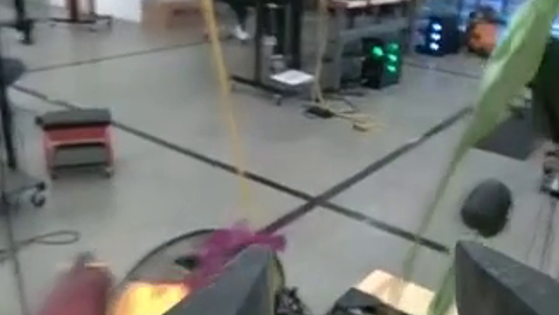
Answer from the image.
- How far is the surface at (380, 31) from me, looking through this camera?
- 533 centimeters.
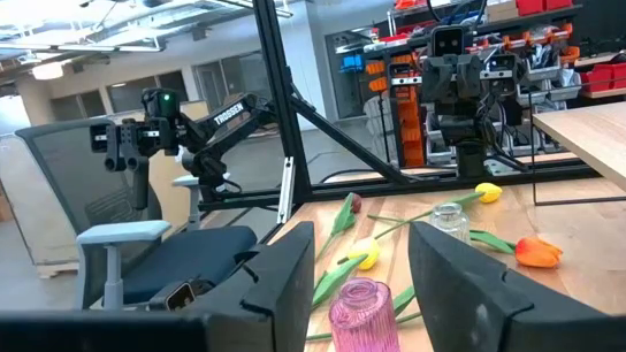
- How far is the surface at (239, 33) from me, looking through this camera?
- 527 centimeters.
